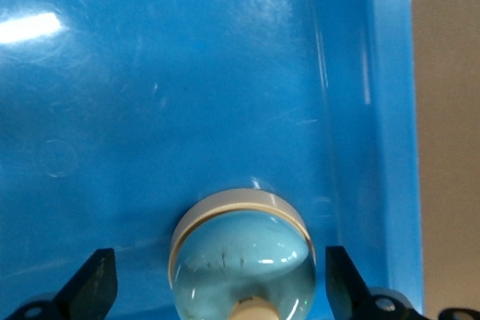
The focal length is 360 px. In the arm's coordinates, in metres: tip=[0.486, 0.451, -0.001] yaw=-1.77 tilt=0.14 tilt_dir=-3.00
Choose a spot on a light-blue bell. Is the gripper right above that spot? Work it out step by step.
Light-blue bell: at (241, 256)
Going straight down, the gripper lands at: (220, 254)
Error right in the image ≈ 0.008 m
Error up in the image ≈ 0.019 m
Image right, in the arm's axes = (cos(yaw), sin(yaw)) = (cos(-1.77), sin(-1.77)) = (-0.198, -0.980)
Image up, in the arm's axes = (-sin(yaw), cos(yaw)) = (0.980, -0.198)
Move = error right · image right + error up · image up = 0.008 · (-0.198, -0.980) + 0.019 · (0.980, -0.198) = (0.017, -0.012) m
Goal = tip + move = (0.486, 0.451) + (0.017, -0.012) = (0.503, 0.439) m
Distance to move = √(0.017² + (-0.012)²) = 0.021 m
Lined up (within 0.02 m)? 0.021 ≥ 0.02, so no
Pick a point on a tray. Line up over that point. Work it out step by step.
Tray: at (131, 86)
Going straight down, the gripper lands at: (220, 254)
Error right in the image ≈ -0.033 m
Error up in the image ≈ 0.078 m
Image right, in the arm's axes = (cos(yaw), sin(yaw)) = (cos(-1.77), sin(-1.77)) = (-0.198, -0.980)
Image up, in the arm's axes = (-sin(yaw), cos(yaw)) = (0.980, -0.198)
Move = error right · image right + error up · image up = -0.033 · (-0.198, -0.980) + 0.078 · (0.980, -0.198) = (0.083, 0.017) m
Goal = tip + move = (0.486, 0.451) + (0.083, 0.017) = (0.569, 0.468) m
Distance to move = √(0.083² + 0.017²) = 0.085 m
Lined up already (within 0.02 m)? 0.085 ≥ 0.02, so no
